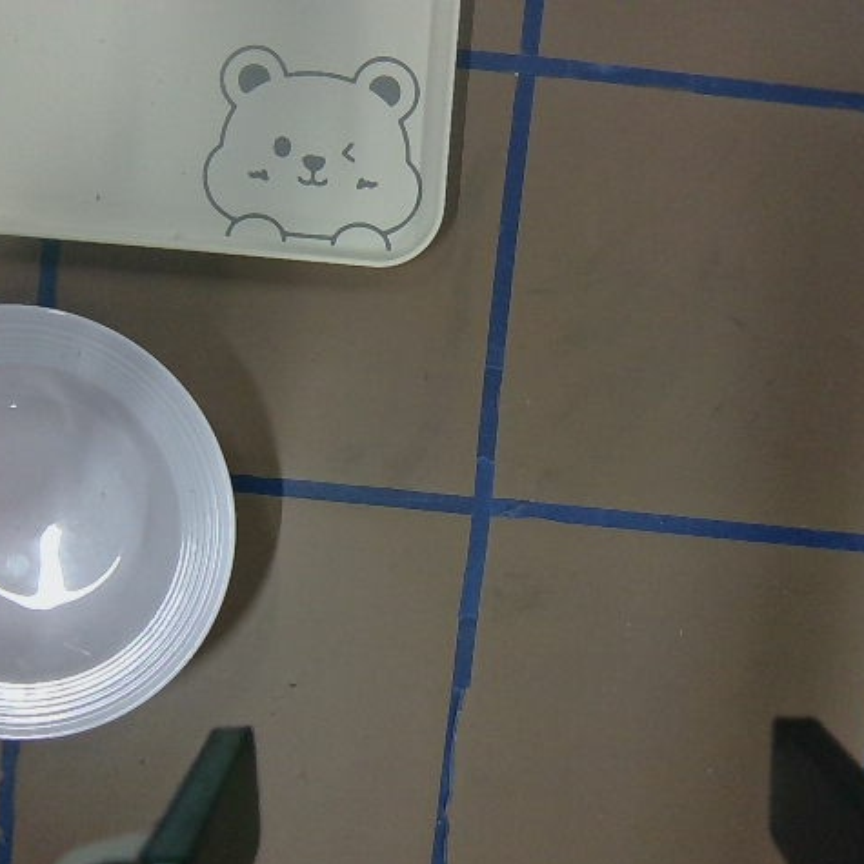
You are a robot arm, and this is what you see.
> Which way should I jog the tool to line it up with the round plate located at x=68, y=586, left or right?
Left.
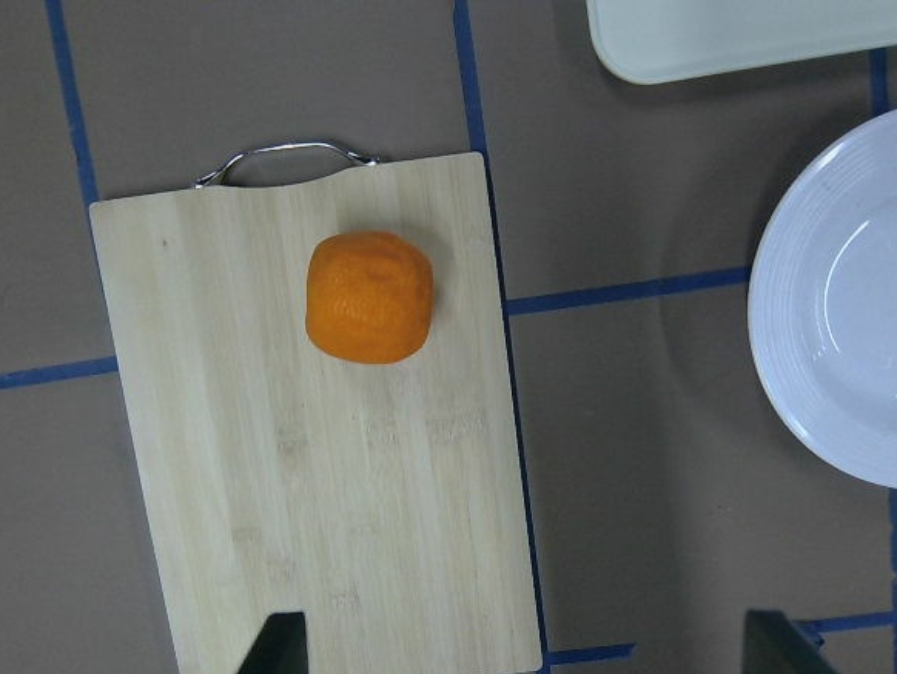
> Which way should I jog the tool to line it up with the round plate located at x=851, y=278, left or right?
Right.
